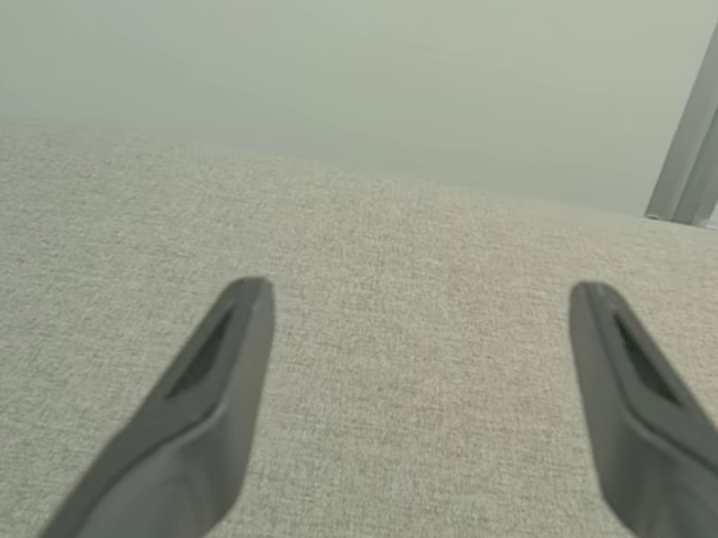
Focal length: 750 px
The point at (682, 108) has a depth from the camera of 713 mm.
The distance from the camera to the point at (211, 404) is 79 mm.
Along the camera's viewing axis, the point at (389, 246) is 370 mm out.
The point at (397, 384) has a depth from the camera of 282 mm.
